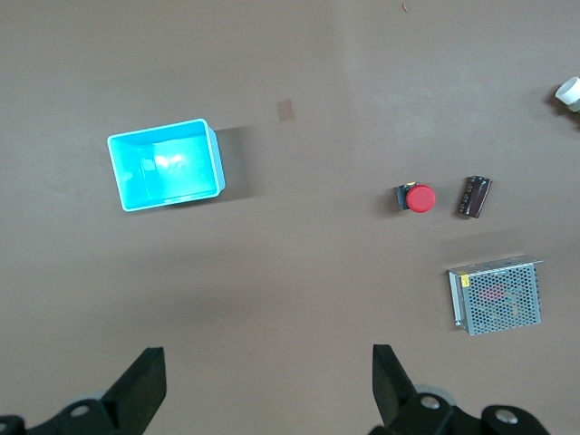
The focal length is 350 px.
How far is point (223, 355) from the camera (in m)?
0.60
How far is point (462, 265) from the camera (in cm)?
56.6
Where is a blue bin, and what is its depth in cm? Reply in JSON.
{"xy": [166, 165], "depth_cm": 56.3}
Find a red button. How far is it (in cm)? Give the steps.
Position in the image: (420, 195)
Edges: (406, 198), (435, 198)
Span in the image = 435 - 406 = 29 px
Actual span ~ 4.0 cm
Distance from the camera = focal length * actual span / span in the image = 350 * 4.0 / 29 = 48.3 cm
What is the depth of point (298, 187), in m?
0.56
